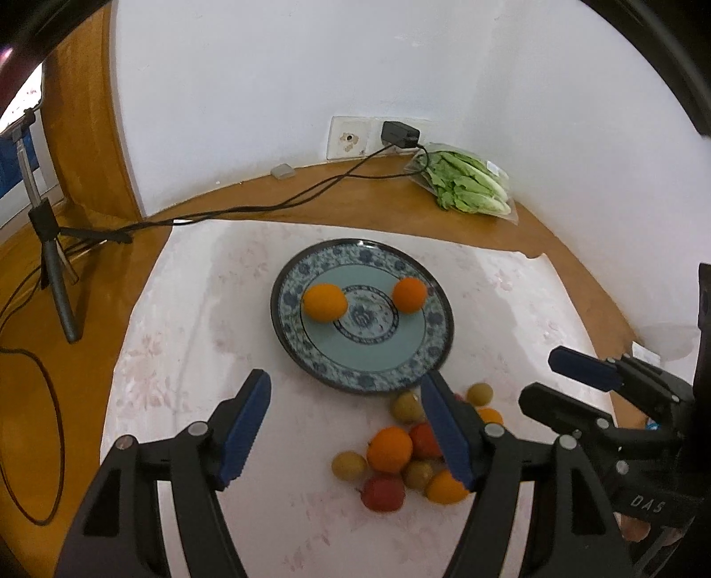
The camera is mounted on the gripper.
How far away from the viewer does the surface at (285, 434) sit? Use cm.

18.8 centimeters

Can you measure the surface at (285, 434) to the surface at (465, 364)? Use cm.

18.3 centimeters

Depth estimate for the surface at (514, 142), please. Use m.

0.483 meters

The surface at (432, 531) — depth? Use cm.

15.4 centimeters

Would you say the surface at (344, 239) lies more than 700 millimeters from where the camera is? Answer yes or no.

No

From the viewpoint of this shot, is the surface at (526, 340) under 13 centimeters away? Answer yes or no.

No

